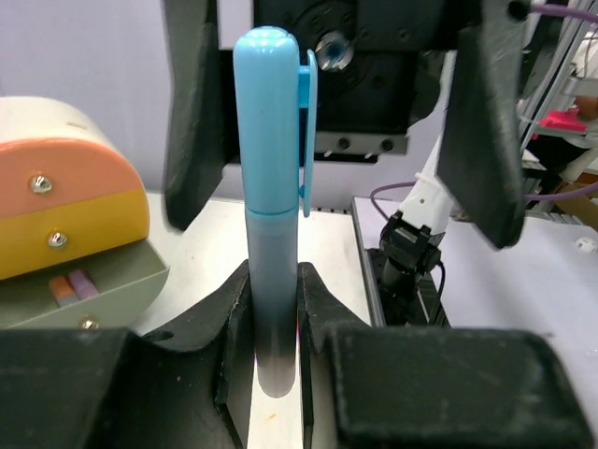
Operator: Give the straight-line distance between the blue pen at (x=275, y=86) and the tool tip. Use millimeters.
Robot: About 85 mm.
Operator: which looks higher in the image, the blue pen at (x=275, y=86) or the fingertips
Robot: The blue pen at (x=275, y=86).
